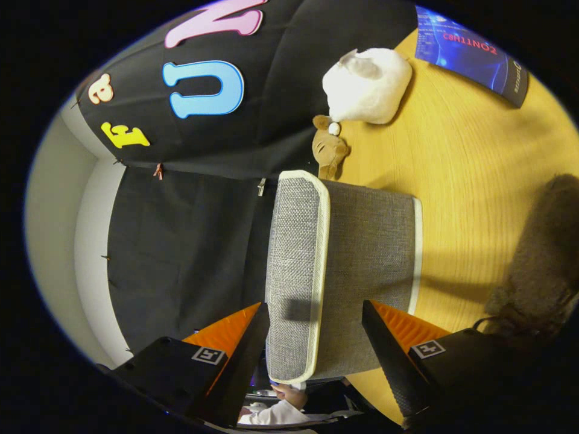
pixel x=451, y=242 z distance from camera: 156 mm
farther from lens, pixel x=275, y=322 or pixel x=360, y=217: pixel x=360, y=217
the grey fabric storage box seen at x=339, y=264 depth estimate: 177 mm
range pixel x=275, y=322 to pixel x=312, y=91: 674 mm
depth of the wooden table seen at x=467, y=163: 138 mm
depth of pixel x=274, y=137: 811 mm
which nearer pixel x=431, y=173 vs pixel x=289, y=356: pixel x=289, y=356
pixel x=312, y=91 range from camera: 510 mm
